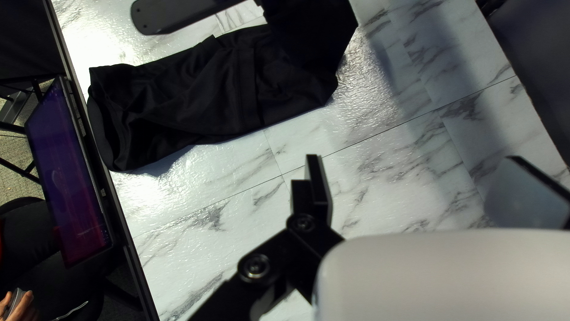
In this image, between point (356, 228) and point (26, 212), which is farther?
point (26, 212)

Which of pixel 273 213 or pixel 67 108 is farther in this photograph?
pixel 67 108

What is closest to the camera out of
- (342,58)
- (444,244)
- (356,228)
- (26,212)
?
(444,244)

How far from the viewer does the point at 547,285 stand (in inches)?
2.60

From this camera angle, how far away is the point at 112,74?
22.16 inches

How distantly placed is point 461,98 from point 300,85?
29.3 centimetres

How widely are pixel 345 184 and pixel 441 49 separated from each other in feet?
1.016

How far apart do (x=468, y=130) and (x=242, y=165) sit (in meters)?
0.416

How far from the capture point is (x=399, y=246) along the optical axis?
7.7cm

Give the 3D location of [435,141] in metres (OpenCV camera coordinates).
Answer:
(0.288, -0.038, 0.565)

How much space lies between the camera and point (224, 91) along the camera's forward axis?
0.570 metres

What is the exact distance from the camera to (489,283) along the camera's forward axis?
6.7 cm

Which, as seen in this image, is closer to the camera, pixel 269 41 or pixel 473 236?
pixel 473 236

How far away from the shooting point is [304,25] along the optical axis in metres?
0.437

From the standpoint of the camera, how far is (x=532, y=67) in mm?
553

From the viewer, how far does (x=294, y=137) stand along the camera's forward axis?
1.924 feet

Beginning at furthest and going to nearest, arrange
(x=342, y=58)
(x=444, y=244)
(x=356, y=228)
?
(x=342, y=58) → (x=356, y=228) → (x=444, y=244)

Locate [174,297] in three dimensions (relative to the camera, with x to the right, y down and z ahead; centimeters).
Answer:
(-18.5, 24.6, 56.9)

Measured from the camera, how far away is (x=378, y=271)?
2.78 inches

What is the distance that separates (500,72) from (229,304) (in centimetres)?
67.0

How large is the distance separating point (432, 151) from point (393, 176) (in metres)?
0.084

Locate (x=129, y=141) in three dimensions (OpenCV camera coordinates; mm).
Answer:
(-267, -37, 571)

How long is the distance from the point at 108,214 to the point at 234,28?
439mm
